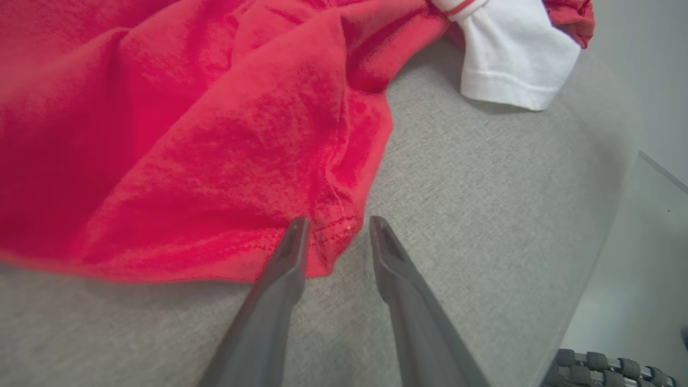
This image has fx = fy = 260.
Query: What is the depth value of the garment seen at <188, 134>? Roughly is fine. Reply in plain English.
Result: Around 8cm.
Query: Determine the distance from the garment seen at <188, 134> to the spot at pixel <71, 359>. Roughly is fine. Reply in plain English.
Result: ~7cm
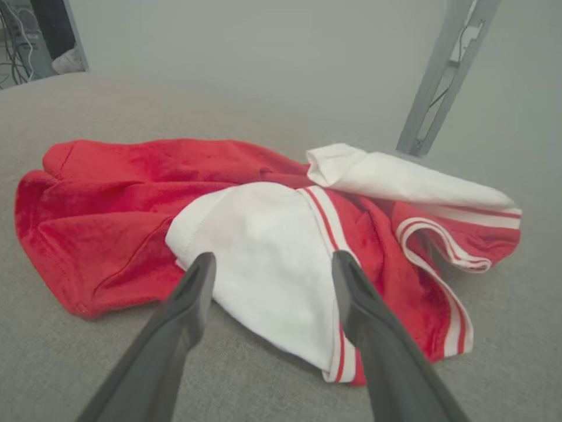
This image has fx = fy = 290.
Query: What is the depth value of the white sleeve seen at <259, 251>? Roughly is fine. Reply in plain English.
Result: Around 17cm.
Query: Determine the distance from the spot at pixel <500, 232> to the spot at pixel <407, 20>. Roughly is fine. Reply in plain English.
Result: ~50cm
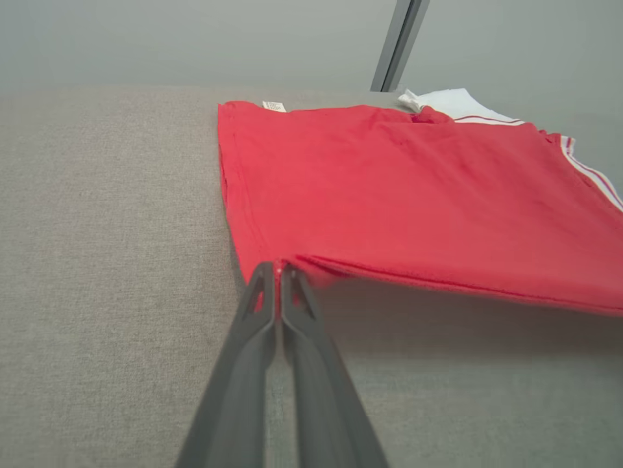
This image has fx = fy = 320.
Query: What is the depth value of the red garment seen at <419, 188>? Roughly is fine. Reply in plain English.
Result: Around 30cm.
Query: Determine the distance from the white sleeve seen at <455, 102> to the grey counter seen at <50, 259>. Roughly is fine. Reply in plain English.
Result: ~49cm
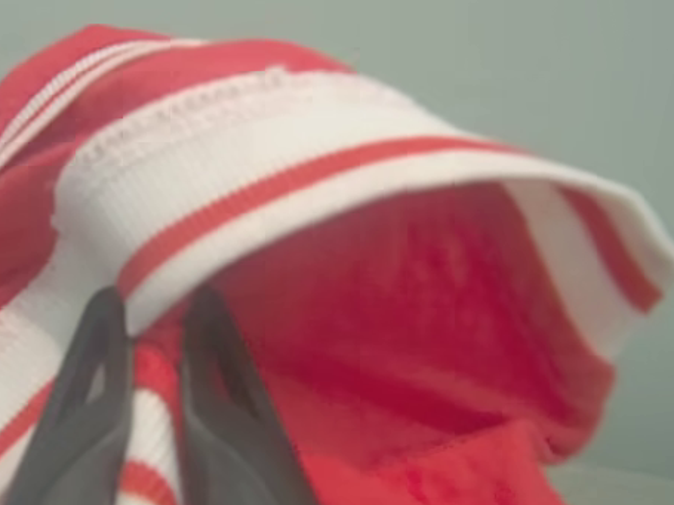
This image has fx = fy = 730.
Query: What is the depth value of the spot at pixel <611, 101>? Roughly is fine. Reply in plain English.
Result: Around 61cm.
Query: Determine the distance from the spot at pixel <611, 101> to the spot at pixel <510, 65>. Roughly is fine. Reply in plain English.
Result: ~8cm
